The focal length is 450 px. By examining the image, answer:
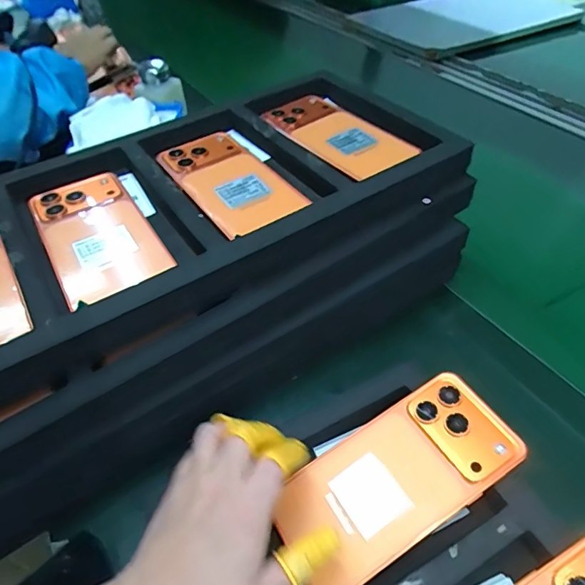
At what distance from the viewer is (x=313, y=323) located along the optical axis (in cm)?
35.2

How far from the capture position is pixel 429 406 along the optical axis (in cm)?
32.0

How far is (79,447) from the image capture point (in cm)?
28.3

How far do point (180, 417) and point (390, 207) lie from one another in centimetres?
22.8

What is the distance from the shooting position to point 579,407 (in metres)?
0.340

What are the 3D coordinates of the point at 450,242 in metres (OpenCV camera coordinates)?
(0.141, -0.044, 0.403)

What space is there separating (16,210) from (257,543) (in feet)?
1.093

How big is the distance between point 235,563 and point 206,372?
124 millimetres

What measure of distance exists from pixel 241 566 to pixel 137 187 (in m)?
0.341

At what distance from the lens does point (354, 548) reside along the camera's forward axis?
0.898 feet

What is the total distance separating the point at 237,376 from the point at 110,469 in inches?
4.13

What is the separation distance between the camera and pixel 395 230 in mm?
371

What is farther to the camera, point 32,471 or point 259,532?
point 32,471

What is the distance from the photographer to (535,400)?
0.357m

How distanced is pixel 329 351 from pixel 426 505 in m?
0.145

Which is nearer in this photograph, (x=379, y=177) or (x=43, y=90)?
(x=379, y=177)

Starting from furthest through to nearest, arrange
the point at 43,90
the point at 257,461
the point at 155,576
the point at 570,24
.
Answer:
the point at 570,24, the point at 43,90, the point at 257,461, the point at 155,576

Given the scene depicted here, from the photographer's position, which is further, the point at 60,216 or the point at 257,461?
the point at 60,216

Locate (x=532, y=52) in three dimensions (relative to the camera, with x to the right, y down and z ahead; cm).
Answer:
(54.0, -54.0, 101.9)

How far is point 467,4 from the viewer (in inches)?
46.35

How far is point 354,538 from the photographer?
0.916 ft

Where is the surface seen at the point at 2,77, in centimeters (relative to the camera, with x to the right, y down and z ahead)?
(-32.8, -24.3, 51.2)

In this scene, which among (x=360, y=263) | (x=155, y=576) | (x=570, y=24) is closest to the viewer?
(x=155, y=576)
